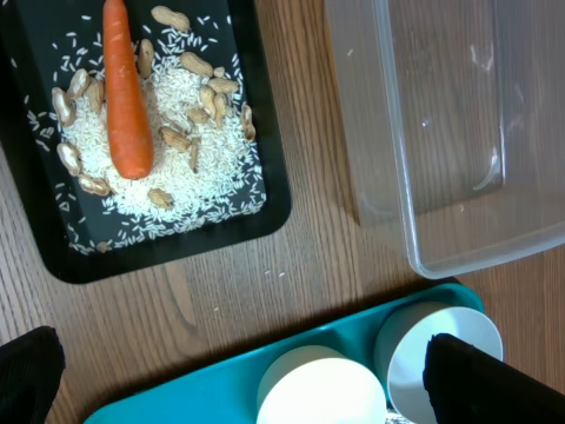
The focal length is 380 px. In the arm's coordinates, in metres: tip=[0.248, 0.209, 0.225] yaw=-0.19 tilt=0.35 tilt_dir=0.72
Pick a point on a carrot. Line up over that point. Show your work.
Carrot: pixel (130, 133)
Going straight down, the gripper lands at: (182, 204)
Gap right in the image ~ -0.038 m
Gap up in the image ~ 0.055 m
Image right, in the arm's axes = (cos(yaw), sin(yaw)) = (cos(-0.19), sin(-0.19)) = (0.982, -0.189)
Image up, in the arm's axes = (-sin(yaw), cos(yaw)) = (0.189, 0.982)
Move = gap right * image right + gap up * image up = -0.038 * (0.982, -0.189) + 0.055 * (0.189, 0.982) = (-0.027, 0.061) m
Goal = tip + move = (0.248, 0.209) + (-0.027, 0.061) = (0.221, 0.270) m
Length of the move = sqrt((-0.027)**2 + 0.061**2) = 0.067 m
Lined up to begin with (within 0.02 m)? 0.067 >= 0.02, so no
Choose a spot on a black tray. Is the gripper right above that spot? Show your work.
Black tray: pixel (1, 37)
Going straight down, the gripper lands at: (182, 204)
Gap right in the image ~ -0.125 m
Gap up in the image ~ 0.122 m
Image right, in the arm's axes = (cos(yaw), sin(yaw)) = (cos(-0.19), sin(-0.19)) = (0.982, -0.189)
Image up, in the arm's axes = (-sin(yaw), cos(yaw)) = (0.189, 0.982)
Move = gap right * image right + gap up * image up = -0.125 * (0.982, -0.189) + 0.122 * (0.189, 0.982) = (-0.100, 0.143) m
Goal = tip + move = (0.248, 0.209) + (-0.100, 0.143) = (0.148, 0.352) m
Length of the move = sqrt((-0.100)**2 + 0.143**2) = 0.174 m
Lined up (within 0.02 m)? 0.174 >= 0.02, so no
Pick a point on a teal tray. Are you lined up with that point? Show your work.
Teal tray: pixel (211, 396)
Going straight down, the gripper lands at: (182, 204)
Gap right in the image ~ 0.023 m
Gap up in the image ~ -0.181 m
Image right, in the arm's axes = (cos(yaw), sin(yaw)) = (cos(-0.19), sin(-0.19)) = (0.982, -0.189)
Image up, in the arm's axes = (-sin(yaw), cos(yaw)) = (0.189, 0.982)
Move = gap right * image right + gap up * image up = 0.023 * (0.982, -0.189) + (-0.181) * (0.189, 0.982) = (-0.012, -0.182) m
Goal = tip + move = (0.248, 0.209) + (-0.012, -0.182) = (0.236, 0.027) m
Length of the move = sqrt((-0.012)**2 + (-0.182)**2) = 0.182 m
Lined up (within 0.02 m)? 0.182 >= 0.02, so no
